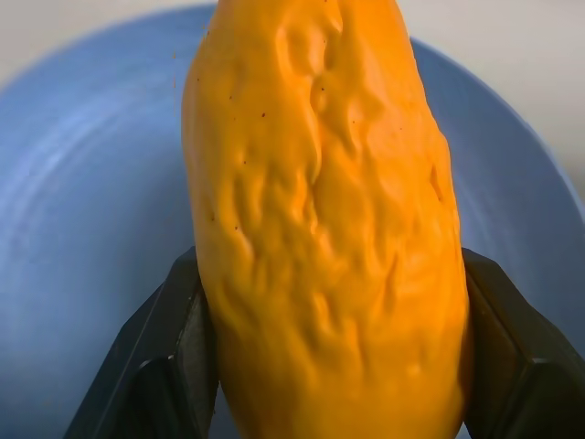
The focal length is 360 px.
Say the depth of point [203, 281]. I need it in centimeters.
Around 6.7 centimeters.

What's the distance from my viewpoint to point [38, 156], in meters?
Around 0.120 meters.

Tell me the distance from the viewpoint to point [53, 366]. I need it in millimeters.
Around 96 millimeters.

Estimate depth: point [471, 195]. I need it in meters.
Around 0.127 meters.

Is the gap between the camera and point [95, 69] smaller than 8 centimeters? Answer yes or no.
No.

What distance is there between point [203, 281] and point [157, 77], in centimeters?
Around 10.6 centimeters.

